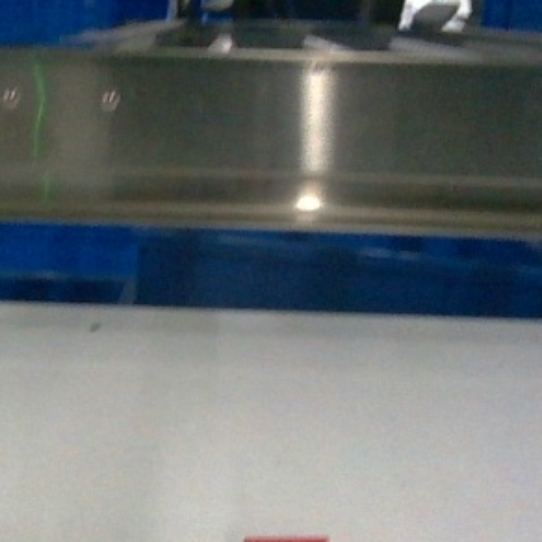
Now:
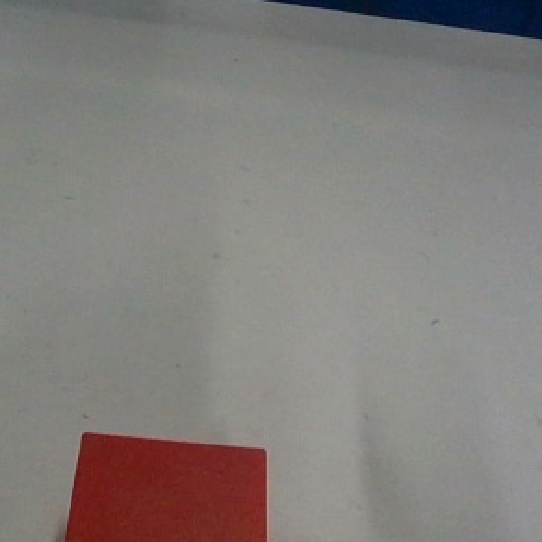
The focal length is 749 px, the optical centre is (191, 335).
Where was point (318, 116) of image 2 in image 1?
[317, 378]
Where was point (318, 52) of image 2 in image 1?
[310, 339]
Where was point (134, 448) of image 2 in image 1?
out of view
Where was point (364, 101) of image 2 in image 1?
[343, 366]
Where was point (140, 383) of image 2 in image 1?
[249, 533]
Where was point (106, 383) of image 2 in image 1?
[231, 534]
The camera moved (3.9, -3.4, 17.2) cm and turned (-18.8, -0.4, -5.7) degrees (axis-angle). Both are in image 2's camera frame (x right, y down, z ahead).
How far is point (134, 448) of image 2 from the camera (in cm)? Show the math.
Match in image 1: out of view, so can't triangulate
Estimated depth ≈ 13.2 cm
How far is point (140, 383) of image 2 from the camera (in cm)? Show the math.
Match in image 1: (249, 533)
Lens distortion: small
Corrected for the turn = (249, 533) rotated by (18.8, 0.4, 5.7) degrees = (245, 288)
Shift in x = 245 - 140 = 105 px
Pixels from centre = 245 - 191 = 54 px
Depth = (focal length * move right - pixels from centre * move ahead) / shift = (749 * 3.9 - 54 * 17.2) / 105 = (2921.1 - 928.8) / 105 = 1992.3 / 105 = 19.0 cm
